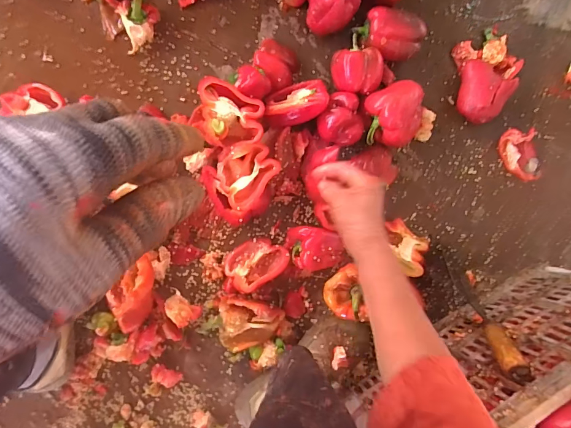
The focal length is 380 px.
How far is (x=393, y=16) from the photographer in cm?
61.4

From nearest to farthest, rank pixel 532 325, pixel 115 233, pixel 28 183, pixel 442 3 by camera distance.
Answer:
pixel 28 183 < pixel 115 233 < pixel 532 325 < pixel 442 3

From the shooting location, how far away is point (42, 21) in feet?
2.002

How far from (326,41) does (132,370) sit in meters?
0.651

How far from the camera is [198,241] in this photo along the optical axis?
2.117 ft

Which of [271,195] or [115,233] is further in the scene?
[271,195]

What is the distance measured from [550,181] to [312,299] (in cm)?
51.6

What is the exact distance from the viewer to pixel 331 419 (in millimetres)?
313

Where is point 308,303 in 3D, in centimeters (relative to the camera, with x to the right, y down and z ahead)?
(4.0, 15.8, 66.9)

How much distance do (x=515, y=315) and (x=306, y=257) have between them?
35.4cm

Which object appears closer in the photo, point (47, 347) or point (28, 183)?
point (28, 183)

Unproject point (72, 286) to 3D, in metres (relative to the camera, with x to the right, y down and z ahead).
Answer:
(-0.072, 0.025, 0.128)

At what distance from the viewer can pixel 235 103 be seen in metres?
0.574

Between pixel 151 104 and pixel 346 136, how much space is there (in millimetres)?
329

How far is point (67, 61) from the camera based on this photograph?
0.616 metres

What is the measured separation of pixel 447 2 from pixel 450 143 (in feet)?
0.862

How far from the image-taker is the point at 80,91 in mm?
618

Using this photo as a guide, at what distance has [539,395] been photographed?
443 mm

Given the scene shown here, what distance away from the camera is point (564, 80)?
74.0 centimetres

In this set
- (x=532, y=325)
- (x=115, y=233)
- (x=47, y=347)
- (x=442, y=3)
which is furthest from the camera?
(x=442, y=3)

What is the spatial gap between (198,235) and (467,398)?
0.452 metres

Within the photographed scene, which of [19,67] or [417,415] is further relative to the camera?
[19,67]

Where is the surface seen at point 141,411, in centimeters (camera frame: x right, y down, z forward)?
(-23.5, 32.2, 62.2)
